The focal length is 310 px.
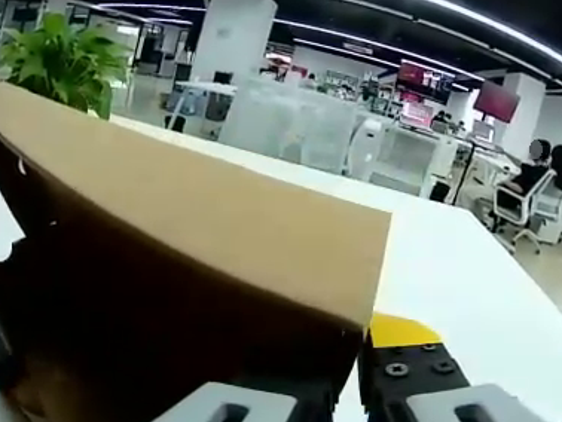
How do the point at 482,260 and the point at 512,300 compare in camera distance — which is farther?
the point at 482,260

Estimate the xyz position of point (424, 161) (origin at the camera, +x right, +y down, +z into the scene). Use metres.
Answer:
(1.054, -0.356, 2.126)

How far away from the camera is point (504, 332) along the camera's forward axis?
1.214 feet

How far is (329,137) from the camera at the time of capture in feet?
3.56

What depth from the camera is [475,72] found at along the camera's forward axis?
4.02m

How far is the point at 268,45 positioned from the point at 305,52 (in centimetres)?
67.7

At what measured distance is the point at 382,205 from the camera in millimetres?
809

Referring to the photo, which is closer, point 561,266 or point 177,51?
point 561,266

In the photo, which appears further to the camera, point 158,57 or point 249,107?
point 158,57

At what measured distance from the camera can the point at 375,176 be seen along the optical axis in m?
2.27

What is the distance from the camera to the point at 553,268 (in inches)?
88.40

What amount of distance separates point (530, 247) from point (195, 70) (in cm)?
548.3

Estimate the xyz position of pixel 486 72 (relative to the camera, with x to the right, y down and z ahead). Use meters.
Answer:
(3.352, -2.254, 3.989)

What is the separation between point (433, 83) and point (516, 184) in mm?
1511

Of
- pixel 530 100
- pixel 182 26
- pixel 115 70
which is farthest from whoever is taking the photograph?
pixel 182 26

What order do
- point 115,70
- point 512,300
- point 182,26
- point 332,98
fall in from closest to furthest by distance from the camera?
point 512,300
point 115,70
point 332,98
point 182,26

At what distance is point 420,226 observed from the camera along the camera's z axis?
2.362 ft

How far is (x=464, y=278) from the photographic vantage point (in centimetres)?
51.6

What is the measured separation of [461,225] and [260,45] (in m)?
4.61

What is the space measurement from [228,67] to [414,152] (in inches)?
145.41

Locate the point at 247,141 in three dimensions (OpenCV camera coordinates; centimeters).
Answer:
(-12.6, -25.0, 113.3)

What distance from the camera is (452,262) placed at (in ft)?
1.87

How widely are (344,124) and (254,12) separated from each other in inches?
173.59
